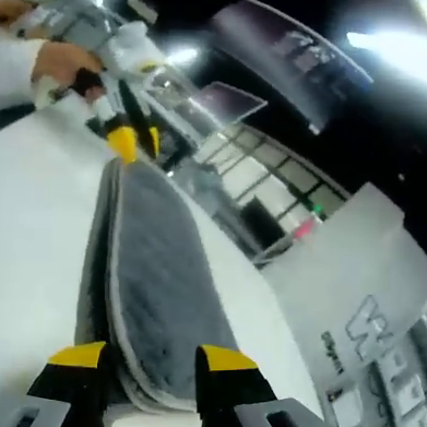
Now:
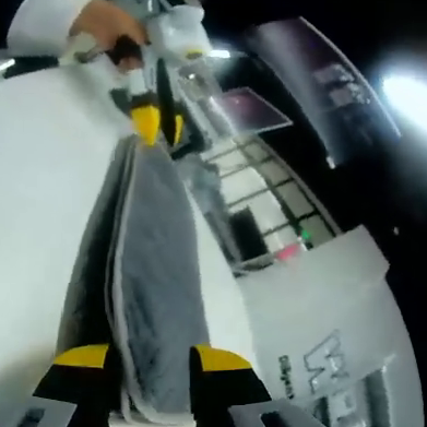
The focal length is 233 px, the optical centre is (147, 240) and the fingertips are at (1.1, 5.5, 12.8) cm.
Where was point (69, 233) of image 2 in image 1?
[72, 255]
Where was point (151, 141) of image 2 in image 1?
[132, 158]
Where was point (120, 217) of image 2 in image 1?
[113, 233]
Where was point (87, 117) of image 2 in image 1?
[64, 151]
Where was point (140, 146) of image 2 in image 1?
[123, 166]
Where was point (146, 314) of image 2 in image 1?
[151, 312]
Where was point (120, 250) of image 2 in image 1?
[115, 261]
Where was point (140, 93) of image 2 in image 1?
[110, 117]
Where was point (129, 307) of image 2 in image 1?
[128, 308]
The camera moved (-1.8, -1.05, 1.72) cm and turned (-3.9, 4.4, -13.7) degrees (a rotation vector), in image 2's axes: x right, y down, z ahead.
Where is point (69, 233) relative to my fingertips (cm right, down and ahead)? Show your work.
In image 1: (72, 255)
Lens distortion: small
Corrected for the turn = (72, 255) rotated by (3.9, -4.4, 13.7) degrees = (52, 219)
Disparity in x = 52 − 69 = -17 px
Pixels from centre = 52 − 147 = -95 px
Depth = (focal length × move right − pixels from centre × move ahead) ÷ disparity = (233 × (-1.8) − (-95) × 1.72) ÷ (-17) = (-419.4 − (-163.4)) ÷ (-17) = -256 ÷ (-17) = 15.1 cm
Right of the camera ≈ -5.3 cm
Down from the camera ≈ -0.5 cm
Offset = (right, down, depth) − fingertips = (-5.3, -0.5, 15.1) − (1.1, 5.5, 12.8) = (-6.4, -6.0, 2.3) cm
Would closing now pinch that exact spot? no
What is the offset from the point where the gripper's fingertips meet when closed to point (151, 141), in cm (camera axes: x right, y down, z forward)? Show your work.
In image 1: (132, 158)
Lens distortion: small
Corrected for the turn = (132, 158) rotated by (3.9, -4.4, 13.7) degrees = (136, 136)
Disparity in x = 136 − 151 = -15 px
Pixels from centre = 136 − 147 = -11 px
Depth = (focal length × move right − pixels from centre × move ahead) ÷ disparity = (233 × (-1.8) − (-11) × 1.72) ÷ (-15) = (-419.4 − (-18.92)) ÷ (-15) = -400.48 ÷ (-15) = 26.7 cm
Right of the camera ≈ 0.5 cm
Down from the camera ≈ -12.1 cm
Offset = (right, down, depth) − fingertips = (0.5, -12.1, 26.7) − (1.1, 5.5, 12.8) = (-0.6, -17.6, 13.9) cm
Would closing now pinch that exact spot? no
